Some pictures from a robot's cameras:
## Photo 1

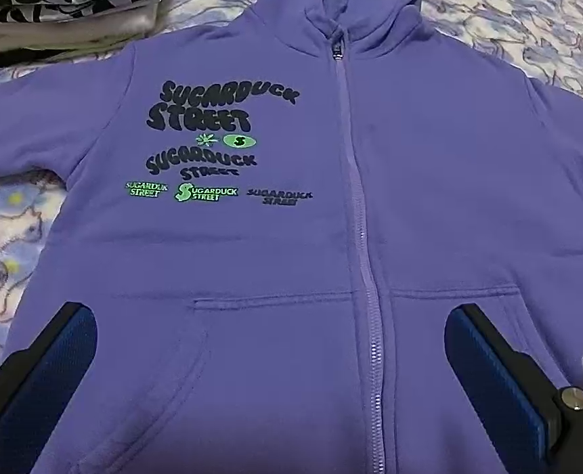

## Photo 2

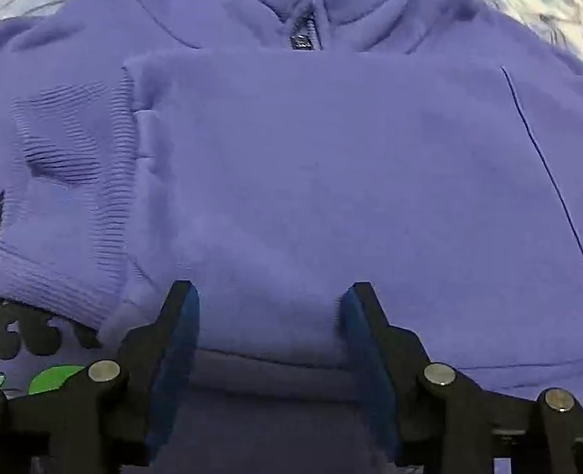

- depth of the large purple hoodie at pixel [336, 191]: 14.3 cm
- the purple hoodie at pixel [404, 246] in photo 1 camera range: 30.5 cm
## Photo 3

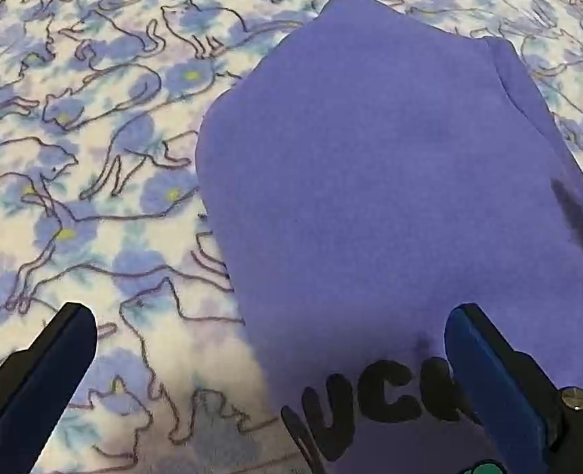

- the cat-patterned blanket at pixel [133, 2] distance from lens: 37.9 cm
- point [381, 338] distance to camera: 15.3 cm
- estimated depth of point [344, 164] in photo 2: 15.0 cm
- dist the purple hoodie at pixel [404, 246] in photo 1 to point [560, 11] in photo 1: 64.6 cm
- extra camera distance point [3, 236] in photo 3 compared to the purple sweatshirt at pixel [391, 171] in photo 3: 8.3 cm
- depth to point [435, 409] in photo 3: 13.5 cm
